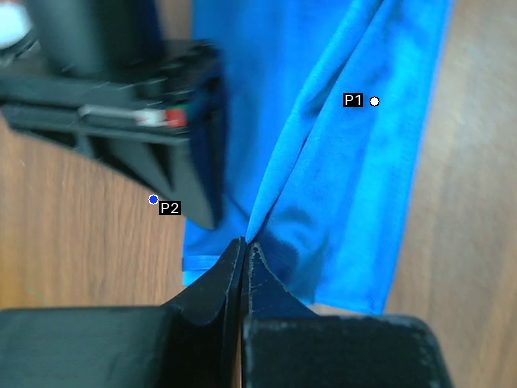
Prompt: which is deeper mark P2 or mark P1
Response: mark P2

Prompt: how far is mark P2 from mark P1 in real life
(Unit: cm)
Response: 16.3 cm

